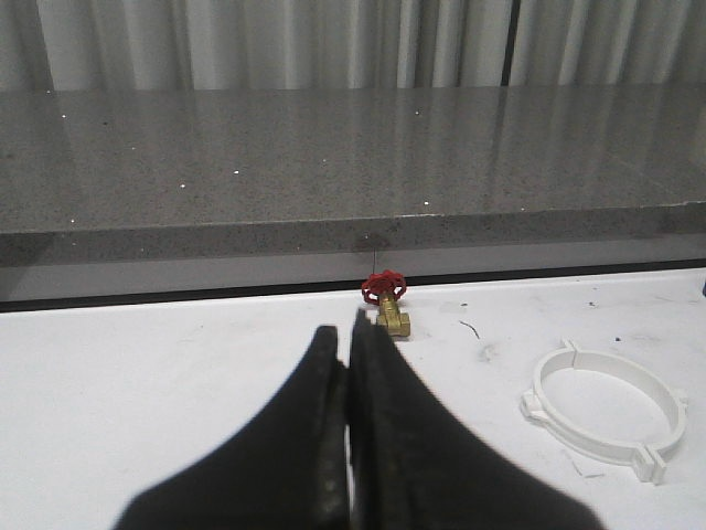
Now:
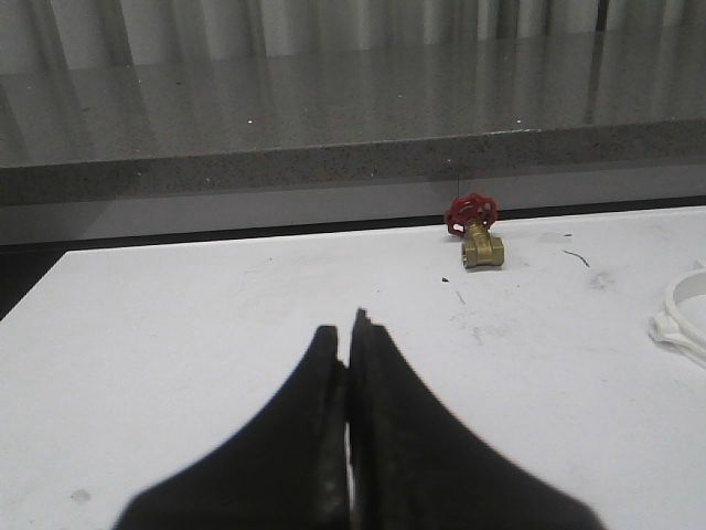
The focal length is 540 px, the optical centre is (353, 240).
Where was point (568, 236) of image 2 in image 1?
[464, 306]
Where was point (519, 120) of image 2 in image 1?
[426, 202]
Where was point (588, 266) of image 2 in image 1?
[478, 338]
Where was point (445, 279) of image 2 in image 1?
hidden
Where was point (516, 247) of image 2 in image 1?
[421, 317]
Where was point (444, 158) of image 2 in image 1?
[361, 235]
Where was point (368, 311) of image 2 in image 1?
hidden
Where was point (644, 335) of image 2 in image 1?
[517, 408]
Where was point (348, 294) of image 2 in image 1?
[276, 364]
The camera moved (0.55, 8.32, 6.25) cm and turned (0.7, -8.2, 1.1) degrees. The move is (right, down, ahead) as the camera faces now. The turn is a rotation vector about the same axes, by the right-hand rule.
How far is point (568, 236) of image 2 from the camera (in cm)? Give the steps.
In image 1: (464, 306)
Lens distortion: small
Without the rotation = (464, 306) rotated by (-0.7, 8.2, -1.1) degrees = (549, 313)
Disparity in y = 313 - 236 = 77 px
Pixels from centre = 313 - 240 = 73 px
Depth = (focal length × move down - pixels from centre × move ahead) / disparity = (540 × 8.32 - 73 × 6.25) / 77 = (4492.8 - 456.25) / 77 = 4036.55 / 77 = 52.4 cm
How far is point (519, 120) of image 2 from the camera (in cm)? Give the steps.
In image 1: (426, 202)
Lens distortion: small
Without the rotation = (426, 202) rotated by (-0.7, 8.2, -1.1) degrees = (506, 205)
Disparity in y = 205 - 120 = 85 px
Pixels from centre = 205 - 240 = -35 px
Depth = (focal length × move down - pixels from centre × move ahead) / disparity = (540 × 8.32 - (-35) × 6.25) / 85 = (4492.8 - (-218.75)) / 85 = 4711.55 / 85 = 55.4 cm
